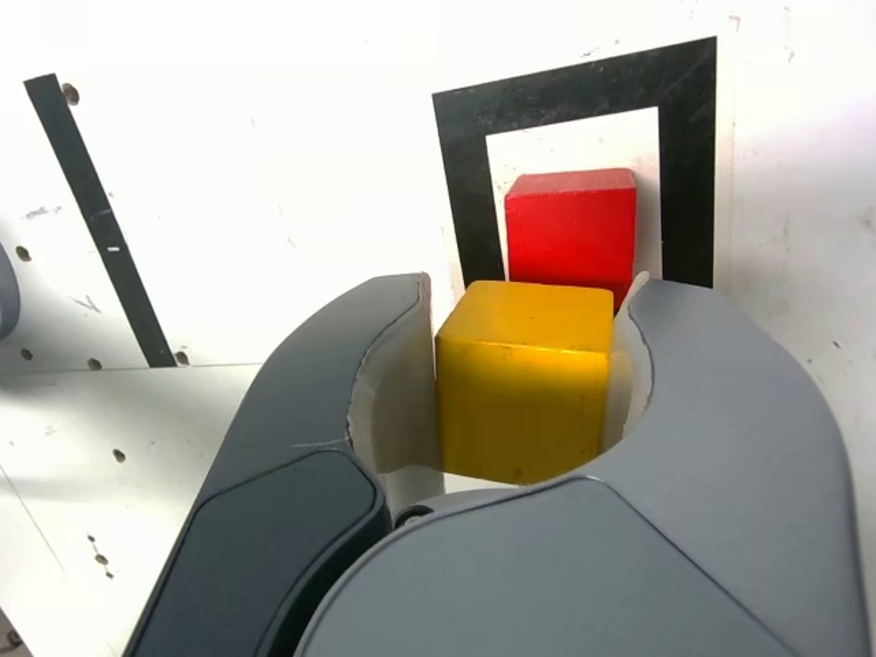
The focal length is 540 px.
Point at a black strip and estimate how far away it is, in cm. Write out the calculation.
Pixel: (44, 89)
Edges: (38, 77), (161, 366)
Size in pixels = √((161 - 38)² + (366 - 77)²) = 314 px
True size ≈ 14.9 cm
Distance = focal length · true size / size in pixels = 540 · 14.9 / 314 = 25.6 cm
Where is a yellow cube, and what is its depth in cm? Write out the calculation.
Pixel: (522, 348)
Edges: (437, 377), (605, 389)
Size in pixels = √((605 - 437)² + (389 - 377)²) = 168 px
True size ≈ 3.8 cm
Distance = focal length · true size / size in pixels = 540 · 3.8 / 168 = 12.2 cm
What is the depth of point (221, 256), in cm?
25.6
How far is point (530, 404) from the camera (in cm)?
12.4
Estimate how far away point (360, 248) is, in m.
0.235
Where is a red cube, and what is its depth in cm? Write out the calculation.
Pixel: (570, 222)
Edges: (508, 238), (634, 238)
Size in pixels = 634 - 508 = 126 px
True size ≈ 3.8 cm
Distance = focal length · true size / size in pixels = 540 · 3.8 / 126 = 16.3 cm
